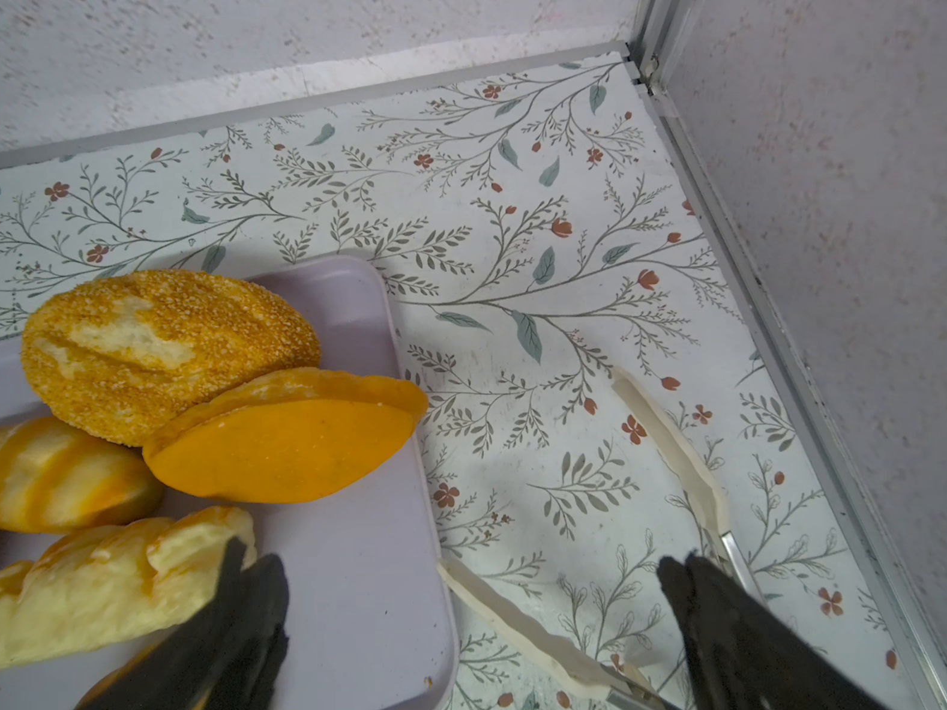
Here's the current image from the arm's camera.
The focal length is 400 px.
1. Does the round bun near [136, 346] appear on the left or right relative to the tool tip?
left
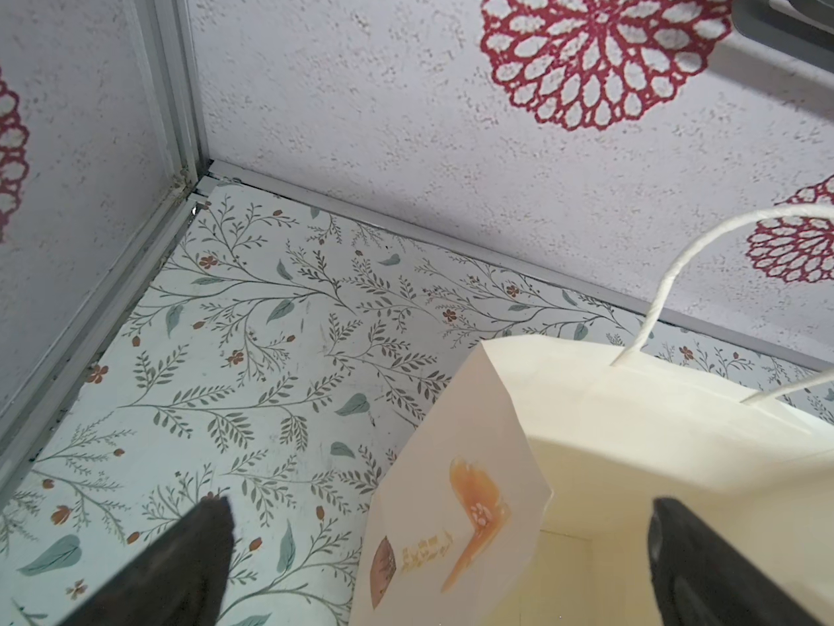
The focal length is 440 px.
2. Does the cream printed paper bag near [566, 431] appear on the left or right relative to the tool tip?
right
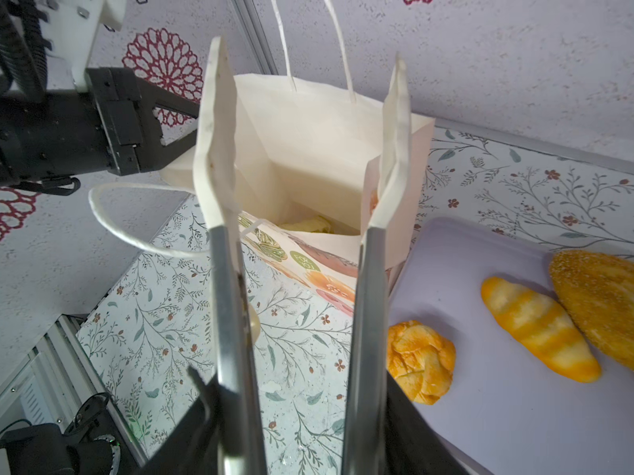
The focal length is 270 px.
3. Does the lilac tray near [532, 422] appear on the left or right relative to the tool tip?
right
